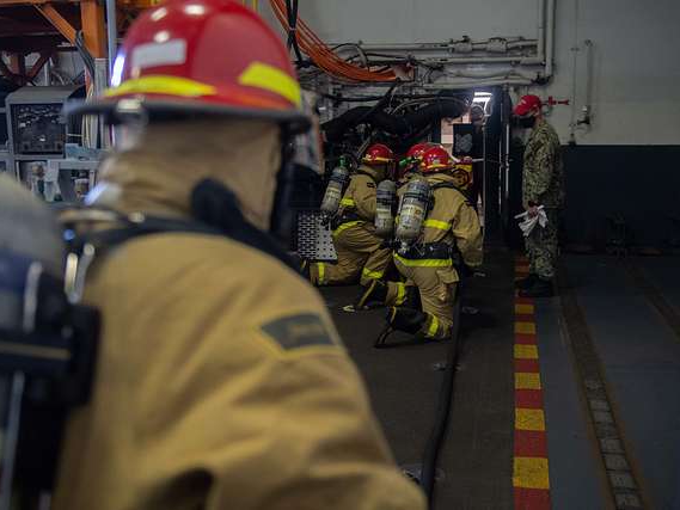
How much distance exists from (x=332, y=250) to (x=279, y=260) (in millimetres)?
7804

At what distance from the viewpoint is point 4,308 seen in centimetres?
84

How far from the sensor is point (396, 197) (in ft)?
24.0

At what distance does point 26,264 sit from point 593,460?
338cm

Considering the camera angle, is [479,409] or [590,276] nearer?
[479,409]

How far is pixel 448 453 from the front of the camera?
12.2 feet

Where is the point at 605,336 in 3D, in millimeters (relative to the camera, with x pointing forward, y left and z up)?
(5787, -2278, -698)

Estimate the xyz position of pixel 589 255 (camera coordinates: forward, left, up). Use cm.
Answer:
(968, -359, 0)

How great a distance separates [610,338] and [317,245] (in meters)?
4.22

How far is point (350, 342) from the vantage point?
581 centimetres

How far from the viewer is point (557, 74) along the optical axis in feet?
32.4

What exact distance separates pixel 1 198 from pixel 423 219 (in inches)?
199

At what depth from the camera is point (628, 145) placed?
9879 millimetres

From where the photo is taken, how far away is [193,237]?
0.96 m

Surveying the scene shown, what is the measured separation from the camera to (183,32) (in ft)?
3.88

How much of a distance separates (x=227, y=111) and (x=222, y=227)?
0.60ft

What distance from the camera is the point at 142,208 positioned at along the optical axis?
105cm

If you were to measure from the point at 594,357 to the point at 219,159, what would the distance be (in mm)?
4773

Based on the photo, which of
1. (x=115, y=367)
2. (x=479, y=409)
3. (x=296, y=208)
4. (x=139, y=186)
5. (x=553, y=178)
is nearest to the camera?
(x=115, y=367)

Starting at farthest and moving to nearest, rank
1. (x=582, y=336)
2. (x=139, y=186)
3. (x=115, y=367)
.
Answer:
1. (x=582, y=336)
2. (x=139, y=186)
3. (x=115, y=367)

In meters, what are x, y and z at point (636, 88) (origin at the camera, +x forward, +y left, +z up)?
(9.78, -4.30, 2.41)

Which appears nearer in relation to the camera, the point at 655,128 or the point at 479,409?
the point at 479,409
